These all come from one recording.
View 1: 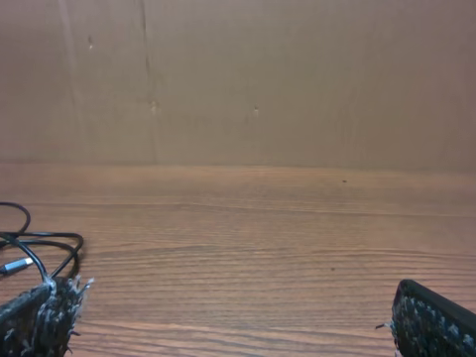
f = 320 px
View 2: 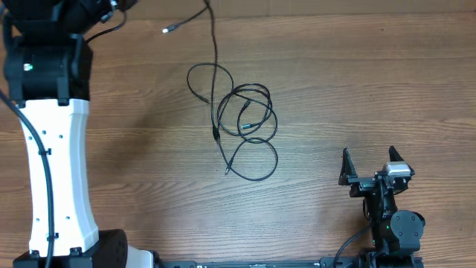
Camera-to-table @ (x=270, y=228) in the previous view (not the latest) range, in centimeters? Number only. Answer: 44.9
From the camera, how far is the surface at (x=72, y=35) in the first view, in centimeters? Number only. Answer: 55.1
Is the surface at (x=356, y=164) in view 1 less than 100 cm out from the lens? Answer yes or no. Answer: Yes
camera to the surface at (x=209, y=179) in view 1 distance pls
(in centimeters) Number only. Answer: 58.5
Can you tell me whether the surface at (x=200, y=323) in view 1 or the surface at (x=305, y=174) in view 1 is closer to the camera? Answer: surface at (x=200, y=323) in view 1
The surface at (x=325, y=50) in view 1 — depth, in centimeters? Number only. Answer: 54.9
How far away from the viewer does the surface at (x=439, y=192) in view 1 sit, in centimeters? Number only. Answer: 55.1
